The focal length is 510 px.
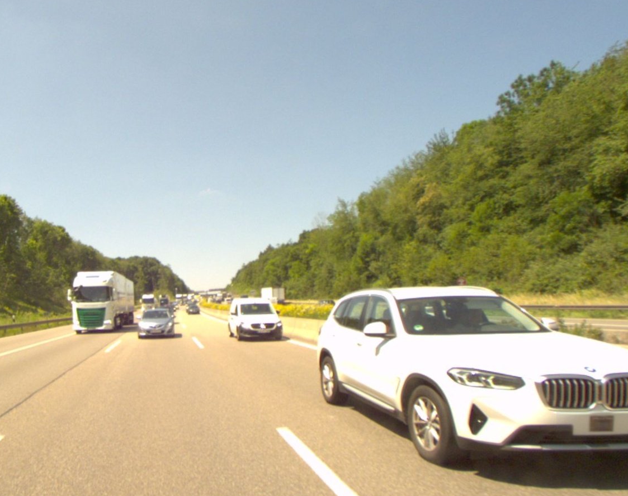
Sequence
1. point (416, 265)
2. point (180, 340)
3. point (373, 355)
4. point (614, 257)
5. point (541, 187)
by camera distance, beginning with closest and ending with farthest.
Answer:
point (373, 355) < point (180, 340) < point (614, 257) < point (541, 187) < point (416, 265)

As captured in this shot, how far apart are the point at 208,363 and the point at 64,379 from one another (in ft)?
14.0

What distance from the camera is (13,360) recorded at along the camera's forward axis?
14.2 meters

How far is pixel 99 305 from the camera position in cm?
2852

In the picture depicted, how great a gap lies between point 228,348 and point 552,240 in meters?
43.8

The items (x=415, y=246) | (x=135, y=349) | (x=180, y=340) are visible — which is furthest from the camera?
(x=415, y=246)

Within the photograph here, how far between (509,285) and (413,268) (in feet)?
59.2

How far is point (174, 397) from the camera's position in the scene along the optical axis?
8535mm

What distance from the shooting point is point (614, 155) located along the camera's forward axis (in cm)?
5388

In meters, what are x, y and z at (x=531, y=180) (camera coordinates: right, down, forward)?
(21.57, -6.64, 65.82)

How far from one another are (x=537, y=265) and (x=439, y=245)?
25519mm

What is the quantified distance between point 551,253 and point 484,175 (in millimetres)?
29663

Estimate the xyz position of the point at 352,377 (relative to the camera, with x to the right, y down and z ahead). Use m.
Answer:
(0.41, 1.65, 6.71)

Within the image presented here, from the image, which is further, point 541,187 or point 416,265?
point 416,265

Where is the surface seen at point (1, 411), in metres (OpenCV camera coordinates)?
(-5.05, 2.64, 7.07)

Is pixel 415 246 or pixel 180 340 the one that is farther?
pixel 415 246

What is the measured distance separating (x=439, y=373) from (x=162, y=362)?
33.3 ft

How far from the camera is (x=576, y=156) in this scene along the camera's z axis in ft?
192

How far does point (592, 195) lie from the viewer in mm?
54605

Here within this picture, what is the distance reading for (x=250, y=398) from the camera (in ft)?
28.7

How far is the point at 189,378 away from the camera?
11.0 meters

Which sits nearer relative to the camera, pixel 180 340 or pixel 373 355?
pixel 373 355

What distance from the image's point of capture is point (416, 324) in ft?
27.0
